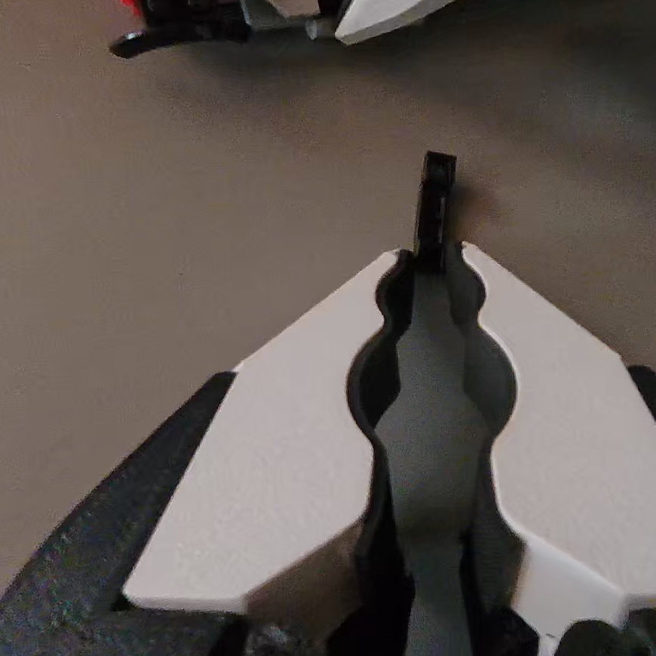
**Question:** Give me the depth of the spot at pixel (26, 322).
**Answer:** 14 centimeters

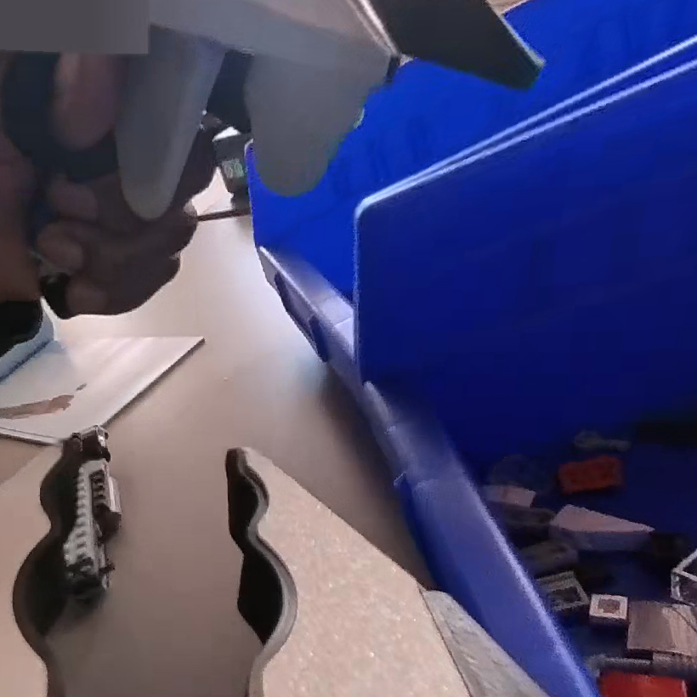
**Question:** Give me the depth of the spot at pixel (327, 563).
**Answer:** 10 centimeters

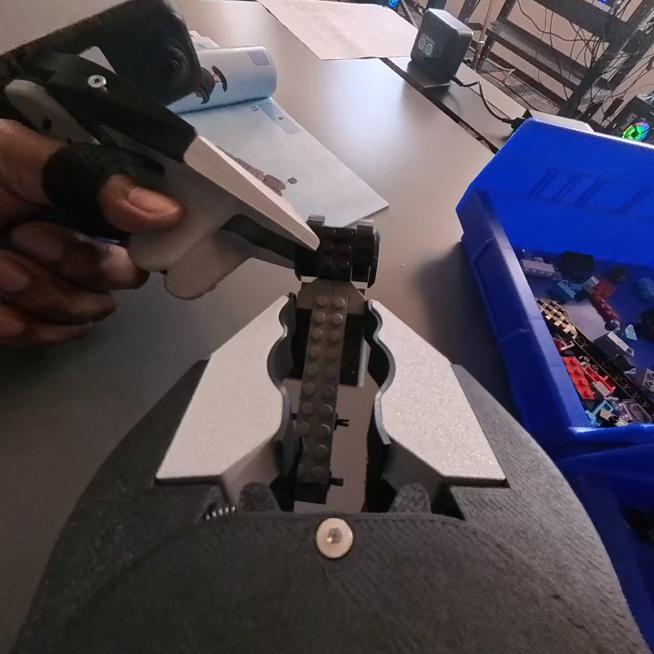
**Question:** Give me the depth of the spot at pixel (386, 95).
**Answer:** 42 centimeters

